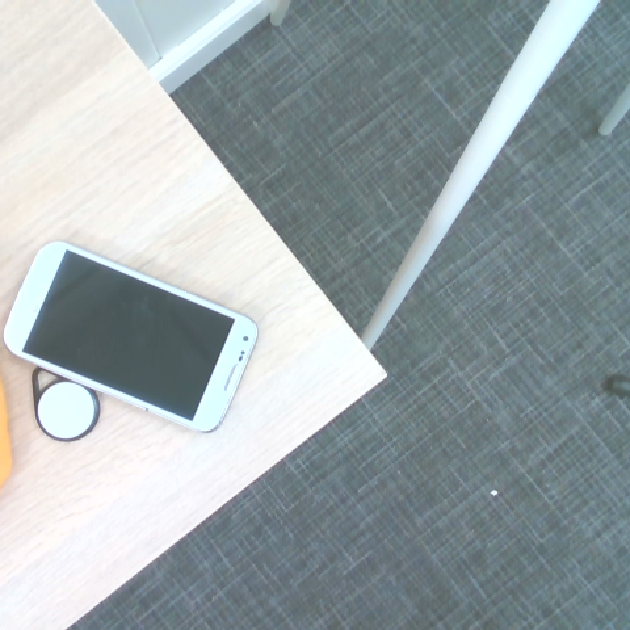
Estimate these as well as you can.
(1) Claim one: the white phone at 133,335 is longer than the small round white tag at 66,408. Claim two: the white phone at 133,335 is shorter than the small round white tag at 66,408. Which one can be accepted, claim two or claim one?
[a] claim two
[b] claim one
Solution: b
(2) Should the operator aim the camera further left or right to frame the white phone at 133,335 in the middle?
[a] left
[b] right
Solution: a
(3) Standing equally far from each, which of the small round white tag at 66,408 or the white phone at 133,335 would call for the shorter focal length to fill the shot?
[a] the white phone
[b] the small round white tag
Solution: a
